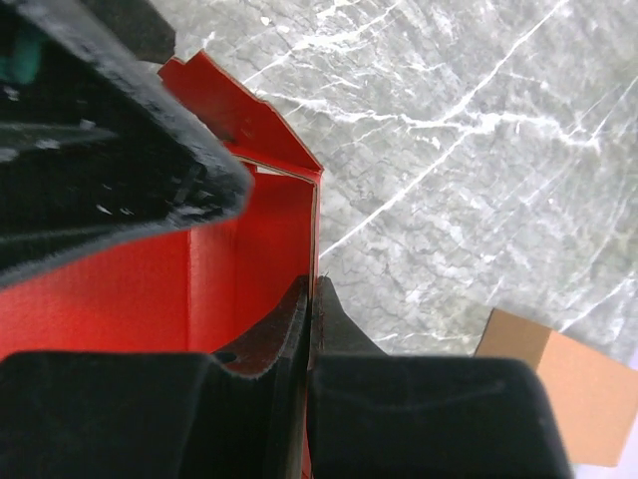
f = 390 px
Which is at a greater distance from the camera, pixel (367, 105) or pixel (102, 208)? pixel (367, 105)
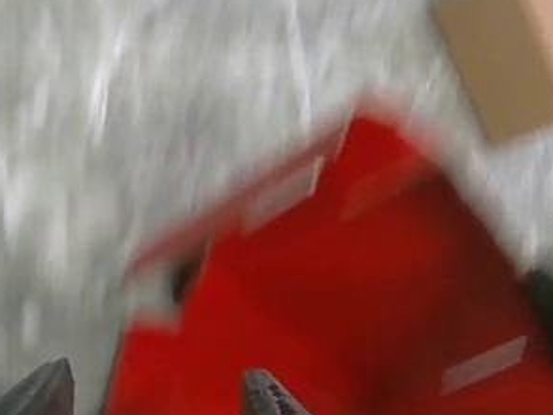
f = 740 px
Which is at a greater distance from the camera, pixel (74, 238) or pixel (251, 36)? pixel (251, 36)
